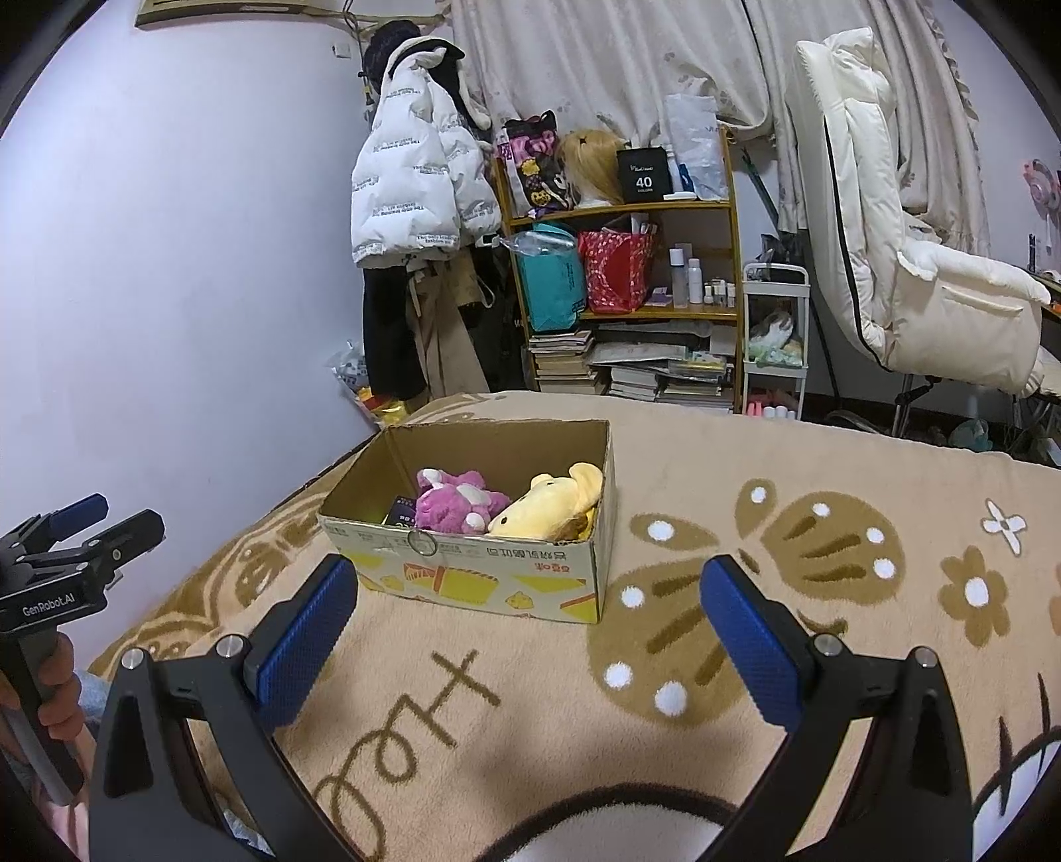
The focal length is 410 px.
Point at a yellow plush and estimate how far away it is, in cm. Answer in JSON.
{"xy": [554, 510], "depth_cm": 30.2}
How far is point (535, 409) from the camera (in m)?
0.700
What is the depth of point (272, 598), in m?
0.377
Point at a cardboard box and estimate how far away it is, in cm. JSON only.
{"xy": [477, 573], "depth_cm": 30.5}
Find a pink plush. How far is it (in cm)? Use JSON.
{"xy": [451, 504], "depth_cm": 32.8}
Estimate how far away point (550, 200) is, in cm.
109.2
